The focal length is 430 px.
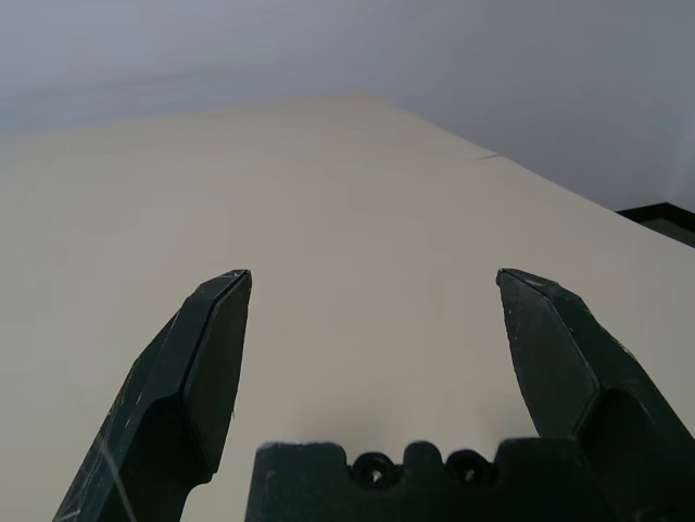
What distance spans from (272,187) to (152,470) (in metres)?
0.38

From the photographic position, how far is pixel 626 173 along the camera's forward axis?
114.2cm

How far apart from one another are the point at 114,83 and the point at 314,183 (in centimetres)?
44.3

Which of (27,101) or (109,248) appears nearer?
(109,248)

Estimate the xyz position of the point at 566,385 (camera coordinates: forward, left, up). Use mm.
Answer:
(85, -45, -25)

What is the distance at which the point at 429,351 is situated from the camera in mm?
213

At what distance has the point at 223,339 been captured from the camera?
0.321 feet

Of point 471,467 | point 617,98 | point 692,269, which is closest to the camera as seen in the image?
point 471,467

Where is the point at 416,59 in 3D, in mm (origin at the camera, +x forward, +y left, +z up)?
(787, -140, 373)

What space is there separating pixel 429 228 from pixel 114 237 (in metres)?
0.27

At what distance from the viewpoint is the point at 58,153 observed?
0.60m

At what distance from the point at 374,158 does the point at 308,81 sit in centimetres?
33.7

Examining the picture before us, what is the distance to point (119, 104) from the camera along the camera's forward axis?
0.68m

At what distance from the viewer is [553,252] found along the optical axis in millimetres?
289

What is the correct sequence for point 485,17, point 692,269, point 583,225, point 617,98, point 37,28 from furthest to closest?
point 617,98, point 485,17, point 37,28, point 583,225, point 692,269

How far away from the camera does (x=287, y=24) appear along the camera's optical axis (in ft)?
2.27

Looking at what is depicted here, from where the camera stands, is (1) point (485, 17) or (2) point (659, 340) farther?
(1) point (485, 17)

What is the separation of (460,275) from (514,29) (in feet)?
2.47

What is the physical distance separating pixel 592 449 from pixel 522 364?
2.6cm

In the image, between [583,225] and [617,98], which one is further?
[617,98]

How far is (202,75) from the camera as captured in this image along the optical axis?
27.35 inches

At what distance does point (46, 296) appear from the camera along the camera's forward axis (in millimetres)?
288

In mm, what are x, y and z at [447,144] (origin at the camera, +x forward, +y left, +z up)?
(527, -132, 145)
